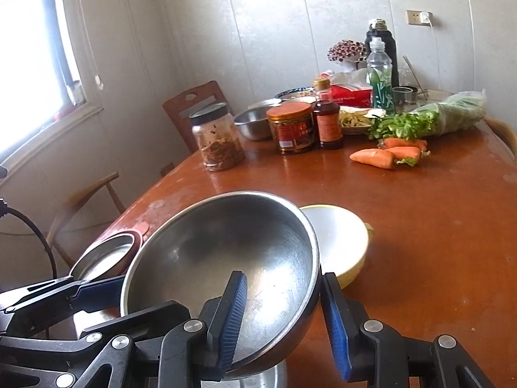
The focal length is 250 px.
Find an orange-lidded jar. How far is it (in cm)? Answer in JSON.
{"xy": [290, 120], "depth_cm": 49.1}
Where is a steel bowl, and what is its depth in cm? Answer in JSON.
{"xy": [252, 122], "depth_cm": 59.4}
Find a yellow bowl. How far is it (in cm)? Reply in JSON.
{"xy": [344, 237], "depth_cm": 28.1}
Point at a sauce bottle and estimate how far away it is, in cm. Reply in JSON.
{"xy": [326, 111], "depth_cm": 47.1}
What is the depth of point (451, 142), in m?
0.461
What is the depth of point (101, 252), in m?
0.358
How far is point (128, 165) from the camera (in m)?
1.107
